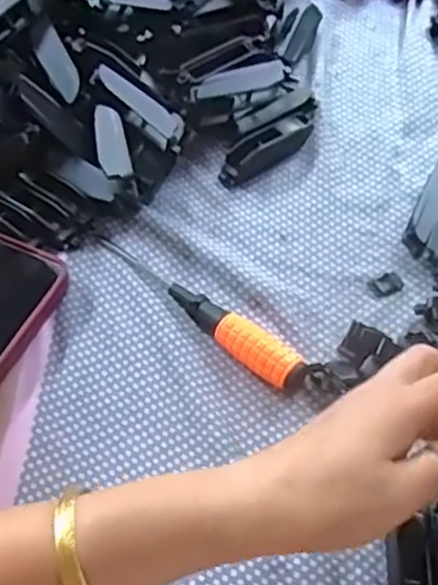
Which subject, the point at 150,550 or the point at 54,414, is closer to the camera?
the point at 150,550

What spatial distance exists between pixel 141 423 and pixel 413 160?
0.877 ft

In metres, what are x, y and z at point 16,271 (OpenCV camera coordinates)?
(-0.118, -0.010, 0.425)

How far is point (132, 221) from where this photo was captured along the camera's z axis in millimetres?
464

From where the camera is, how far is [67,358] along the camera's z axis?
406 millimetres

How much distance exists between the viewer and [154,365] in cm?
40.3

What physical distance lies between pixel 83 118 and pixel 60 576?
1.015 ft

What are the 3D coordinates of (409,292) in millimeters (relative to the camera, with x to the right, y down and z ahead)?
(116, 1, 434)

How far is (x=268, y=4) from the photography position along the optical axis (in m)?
0.566

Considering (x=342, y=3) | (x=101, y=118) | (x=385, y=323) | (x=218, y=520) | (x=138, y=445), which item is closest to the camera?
(x=218, y=520)

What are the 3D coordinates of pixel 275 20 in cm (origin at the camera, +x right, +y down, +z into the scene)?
(4.4, -20.1, 58.2)

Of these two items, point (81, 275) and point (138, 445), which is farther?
point (81, 275)

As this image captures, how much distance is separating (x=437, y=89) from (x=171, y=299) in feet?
0.889

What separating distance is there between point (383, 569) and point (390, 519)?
0.323 ft

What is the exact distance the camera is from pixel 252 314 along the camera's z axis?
424mm

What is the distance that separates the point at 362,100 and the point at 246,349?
0.242 meters

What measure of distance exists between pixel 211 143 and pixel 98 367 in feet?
0.642

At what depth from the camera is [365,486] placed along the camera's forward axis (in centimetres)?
24.4

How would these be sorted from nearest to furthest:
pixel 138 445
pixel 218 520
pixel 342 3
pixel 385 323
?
pixel 218 520 < pixel 138 445 < pixel 385 323 < pixel 342 3

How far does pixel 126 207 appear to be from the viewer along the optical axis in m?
0.467

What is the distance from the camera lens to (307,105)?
1.718 feet

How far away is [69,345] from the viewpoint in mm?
413

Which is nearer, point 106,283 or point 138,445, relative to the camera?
point 138,445
